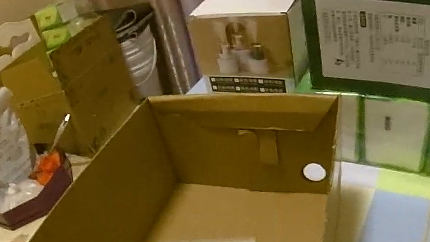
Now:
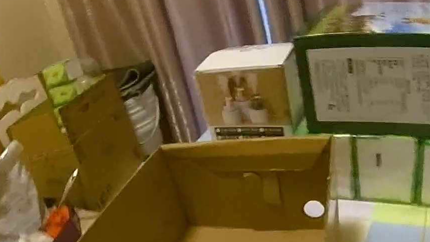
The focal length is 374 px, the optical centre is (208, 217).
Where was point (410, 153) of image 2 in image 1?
[422, 119]
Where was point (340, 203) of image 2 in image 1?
[343, 166]
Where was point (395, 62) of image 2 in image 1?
[414, 20]
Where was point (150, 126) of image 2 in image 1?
[146, 68]
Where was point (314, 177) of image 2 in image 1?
[317, 139]
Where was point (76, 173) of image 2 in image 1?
[67, 118]
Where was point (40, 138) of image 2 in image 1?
[31, 83]
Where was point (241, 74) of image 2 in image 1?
[240, 20]
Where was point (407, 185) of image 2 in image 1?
[417, 153]
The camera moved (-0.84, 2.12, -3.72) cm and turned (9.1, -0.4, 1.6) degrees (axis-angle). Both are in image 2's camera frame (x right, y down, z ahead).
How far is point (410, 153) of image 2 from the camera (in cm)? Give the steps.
In image 1: (422, 119)
Lens distortion: too large to triangulate
Depth ≈ 39.9 cm
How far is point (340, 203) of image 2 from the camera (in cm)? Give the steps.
In image 1: (343, 166)
Lens distortion: too large to triangulate
Depth ≈ 48.3 cm
